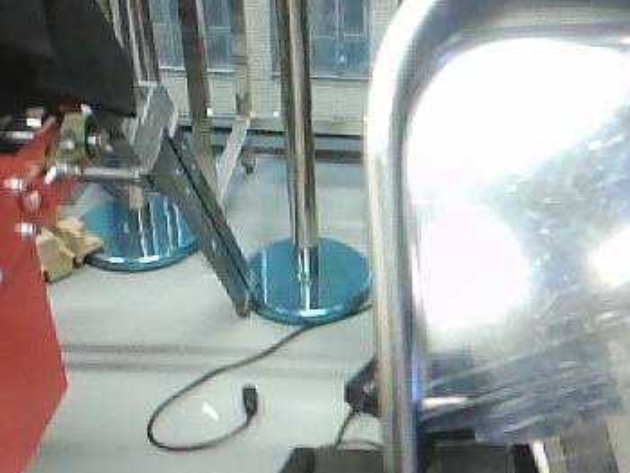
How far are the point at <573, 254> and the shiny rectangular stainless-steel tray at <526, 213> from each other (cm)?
1.1

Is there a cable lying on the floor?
Yes, a black cable lies in a curve on the floor.

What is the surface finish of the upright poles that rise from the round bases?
The poles have a smooth, shiny, reflective metallic finish.

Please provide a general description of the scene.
The photo shows an indoor area with a pale grey floor, on which shiny upright poles stand on round blue bases. A red object with metal fittings is on the left, and a large, reflective silver object with a rounded edge fills much of the right side. A black cable lies on the floor, and windows and a pale brick wall are visible in the background.

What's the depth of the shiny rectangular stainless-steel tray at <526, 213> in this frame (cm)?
14.7

